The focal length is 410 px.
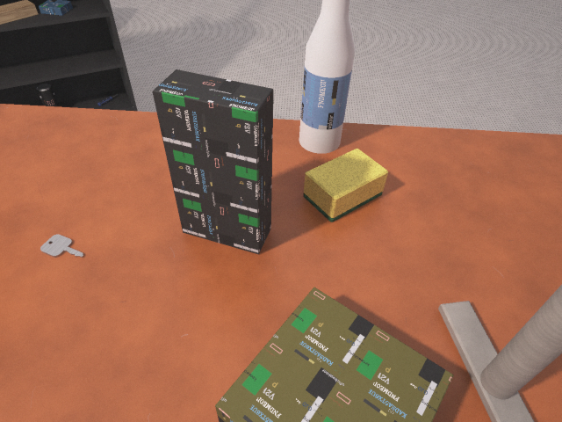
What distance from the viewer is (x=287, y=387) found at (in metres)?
0.31

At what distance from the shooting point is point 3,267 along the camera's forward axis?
0.43 metres

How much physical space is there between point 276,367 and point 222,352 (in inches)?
2.80

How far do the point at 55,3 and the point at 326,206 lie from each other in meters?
1.51

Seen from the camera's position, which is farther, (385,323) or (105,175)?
(105,175)

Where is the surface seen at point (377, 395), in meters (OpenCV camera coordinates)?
(0.072, 0.138, 0.309)

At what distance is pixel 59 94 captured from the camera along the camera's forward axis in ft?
5.81

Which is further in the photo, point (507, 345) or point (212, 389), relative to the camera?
point (212, 389)

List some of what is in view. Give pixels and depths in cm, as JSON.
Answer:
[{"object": "sponge", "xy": [344, 184], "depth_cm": 47.5}, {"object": "key", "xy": [59, 247], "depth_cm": 44.6}, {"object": "box", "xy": [219, 156], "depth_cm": 36.7}]

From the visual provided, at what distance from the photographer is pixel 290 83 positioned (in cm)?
238.3

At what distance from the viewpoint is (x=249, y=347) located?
1.234 ft

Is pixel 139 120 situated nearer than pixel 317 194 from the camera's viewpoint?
No

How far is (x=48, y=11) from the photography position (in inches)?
57.68

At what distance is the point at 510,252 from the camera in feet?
1.52

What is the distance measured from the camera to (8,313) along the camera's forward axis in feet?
1.29

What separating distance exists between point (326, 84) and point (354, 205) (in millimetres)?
151

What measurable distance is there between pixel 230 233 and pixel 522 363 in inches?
11.15

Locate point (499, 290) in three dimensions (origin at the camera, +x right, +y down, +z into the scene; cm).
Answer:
(22.7, 8.3, 42.8)
